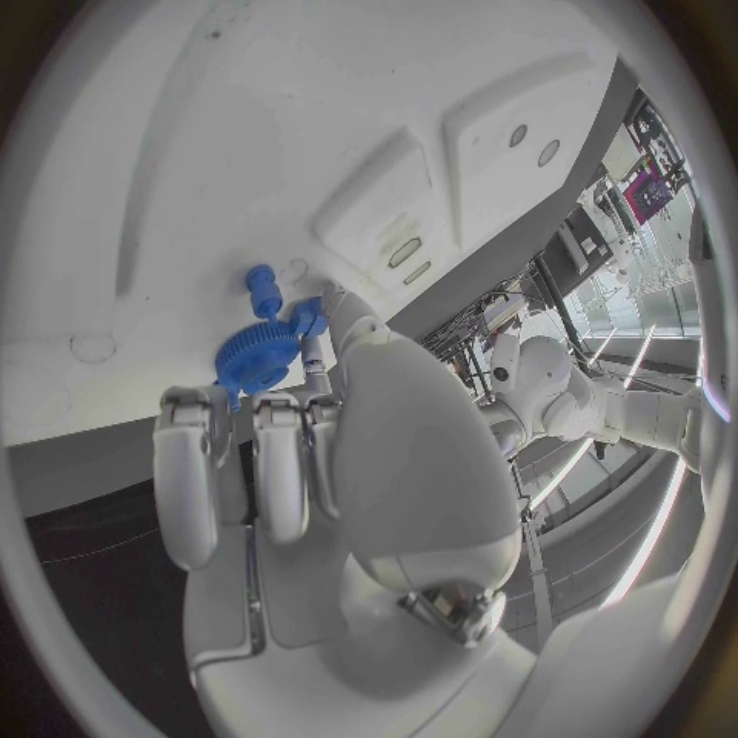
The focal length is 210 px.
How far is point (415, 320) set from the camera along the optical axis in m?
0.328

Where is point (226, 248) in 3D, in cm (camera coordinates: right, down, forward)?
(-5.1, -3.6, 6.3)

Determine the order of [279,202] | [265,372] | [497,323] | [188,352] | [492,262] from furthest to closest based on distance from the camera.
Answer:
1. [497,323]
2. [492,262]
3. [265,372]
4. [188,352]
5. [279,202]

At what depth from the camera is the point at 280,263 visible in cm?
8.7

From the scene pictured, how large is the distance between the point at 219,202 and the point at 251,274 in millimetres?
34

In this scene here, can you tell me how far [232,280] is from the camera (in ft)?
0.255

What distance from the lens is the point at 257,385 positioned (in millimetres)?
131

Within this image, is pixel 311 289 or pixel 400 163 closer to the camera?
pixel 400 163

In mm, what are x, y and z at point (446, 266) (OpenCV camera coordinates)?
(83, -81, 185)

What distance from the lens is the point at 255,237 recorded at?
0.224ft

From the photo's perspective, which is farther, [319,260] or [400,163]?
[319,260]

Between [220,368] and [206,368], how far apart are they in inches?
0.56

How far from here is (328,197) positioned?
71mm

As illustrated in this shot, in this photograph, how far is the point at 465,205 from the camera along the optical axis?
10.0 centimetres

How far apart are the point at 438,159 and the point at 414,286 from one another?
103 millimetres

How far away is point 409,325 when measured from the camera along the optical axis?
32.5cm

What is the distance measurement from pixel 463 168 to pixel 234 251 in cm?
10.7
